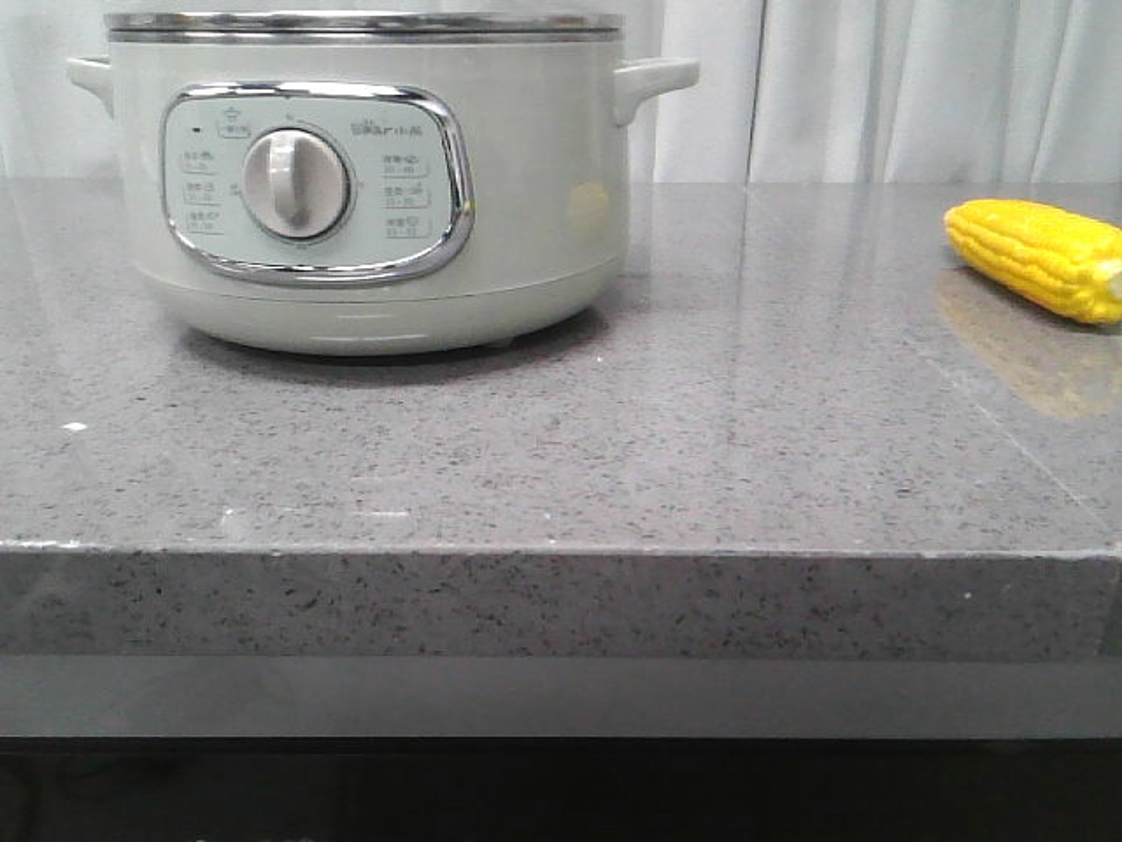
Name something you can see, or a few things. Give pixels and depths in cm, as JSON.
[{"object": "yellow corn cob", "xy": [1058, 260], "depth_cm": 41.8}, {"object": "white curtain", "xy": [782, 92], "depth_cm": 80.1}, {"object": "pale green electric cooking pot", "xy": [305, 183], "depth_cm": 31.6}]
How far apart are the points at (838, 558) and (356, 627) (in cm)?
14.5
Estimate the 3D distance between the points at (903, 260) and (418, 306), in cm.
65.5
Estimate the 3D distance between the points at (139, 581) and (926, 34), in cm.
79.7
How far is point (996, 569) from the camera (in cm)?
25.2
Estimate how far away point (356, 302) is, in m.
0.341
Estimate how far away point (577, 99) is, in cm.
36.0
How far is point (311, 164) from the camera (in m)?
0.315
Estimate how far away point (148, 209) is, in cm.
36.5
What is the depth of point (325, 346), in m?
0.355
